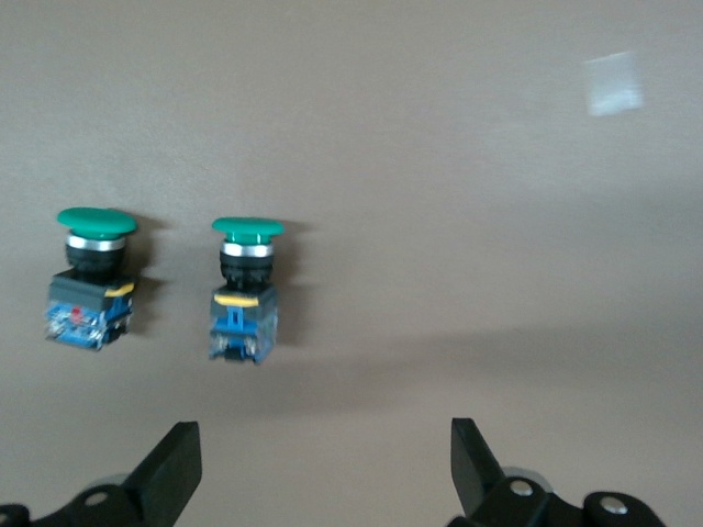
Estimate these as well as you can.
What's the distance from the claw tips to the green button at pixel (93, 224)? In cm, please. Roughly 17.4 cm
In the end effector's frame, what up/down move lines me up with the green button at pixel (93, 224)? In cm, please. 8.0 cm up
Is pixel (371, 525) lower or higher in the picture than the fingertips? Lower
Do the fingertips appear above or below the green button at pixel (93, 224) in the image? Below
